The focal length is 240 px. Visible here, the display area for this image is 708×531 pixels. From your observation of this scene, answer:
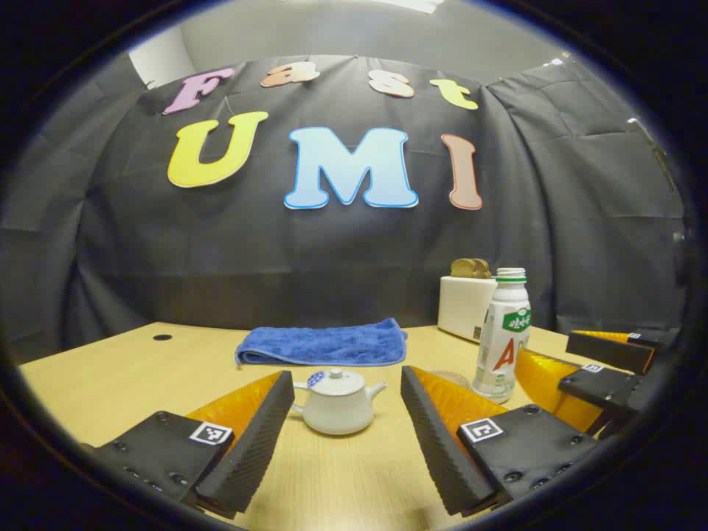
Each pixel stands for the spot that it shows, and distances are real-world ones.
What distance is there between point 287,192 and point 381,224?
0.302 meters

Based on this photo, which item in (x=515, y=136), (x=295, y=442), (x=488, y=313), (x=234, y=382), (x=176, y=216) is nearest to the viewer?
(x=295, y=442)

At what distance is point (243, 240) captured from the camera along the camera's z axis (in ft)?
2.101

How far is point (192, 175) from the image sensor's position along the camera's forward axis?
1.869ft

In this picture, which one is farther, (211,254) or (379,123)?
(379,123)

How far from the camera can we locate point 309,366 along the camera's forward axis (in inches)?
17.15

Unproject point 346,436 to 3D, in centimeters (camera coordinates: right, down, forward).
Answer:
(-0.6, 23.0, 21.1)

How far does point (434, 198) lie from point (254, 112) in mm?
735

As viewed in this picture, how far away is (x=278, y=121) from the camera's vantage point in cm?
66.0

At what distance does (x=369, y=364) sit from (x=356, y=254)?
0.362m

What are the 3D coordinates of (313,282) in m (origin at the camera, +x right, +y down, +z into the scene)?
(-0.117, 0.056, 0.673)

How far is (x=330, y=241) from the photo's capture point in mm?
678

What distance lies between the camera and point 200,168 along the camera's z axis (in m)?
0.576

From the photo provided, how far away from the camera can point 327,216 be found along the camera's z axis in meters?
0.676

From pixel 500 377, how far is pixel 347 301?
0.505 metres

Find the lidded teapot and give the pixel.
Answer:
(338, 402)

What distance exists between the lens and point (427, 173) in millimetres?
723

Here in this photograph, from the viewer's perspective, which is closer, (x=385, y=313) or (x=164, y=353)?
(x=164, y=353)
